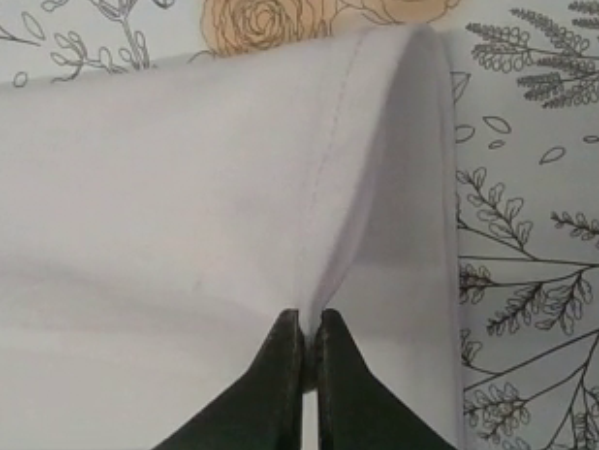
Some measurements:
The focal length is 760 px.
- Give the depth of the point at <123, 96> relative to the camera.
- 0.222m.
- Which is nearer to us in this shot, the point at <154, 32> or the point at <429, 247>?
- The point at <429, 247>.
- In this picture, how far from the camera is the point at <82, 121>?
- 0.230m.
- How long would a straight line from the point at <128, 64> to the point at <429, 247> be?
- 0.102m.
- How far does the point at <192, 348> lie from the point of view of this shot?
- 0.225m.
